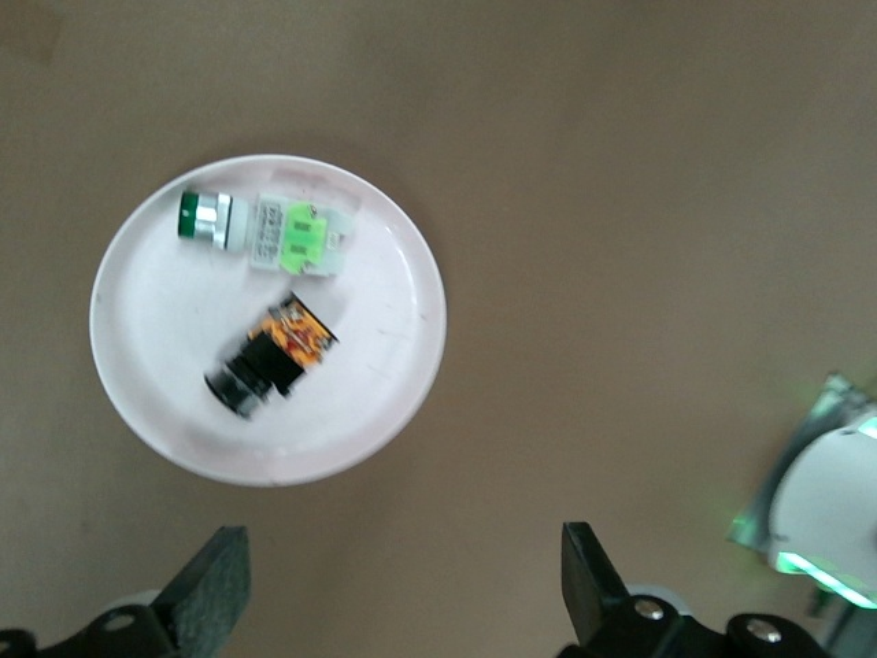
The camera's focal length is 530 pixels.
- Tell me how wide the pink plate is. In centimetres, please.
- 18.7 centimeters
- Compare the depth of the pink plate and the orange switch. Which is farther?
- the pink plate
